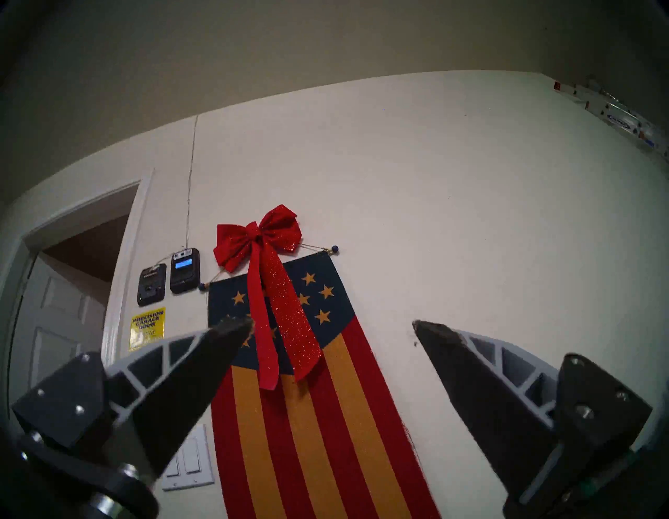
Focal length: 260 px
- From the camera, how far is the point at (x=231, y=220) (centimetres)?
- approximately 80.3cm
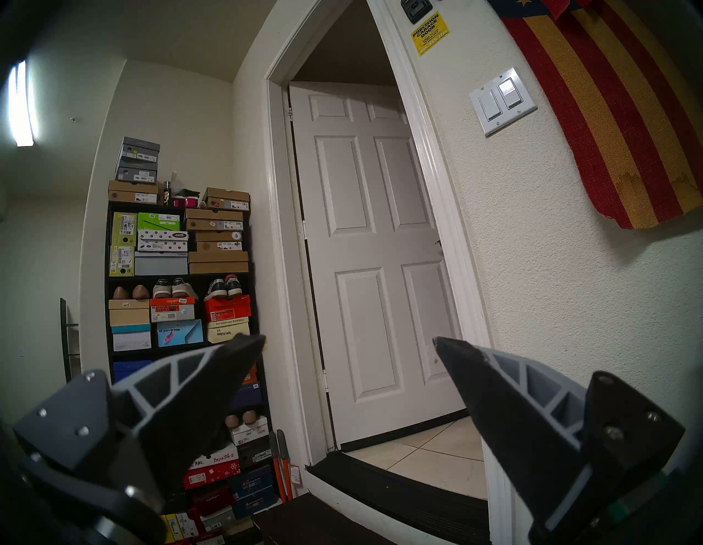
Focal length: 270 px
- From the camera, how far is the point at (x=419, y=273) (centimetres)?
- approximately 136.4cm
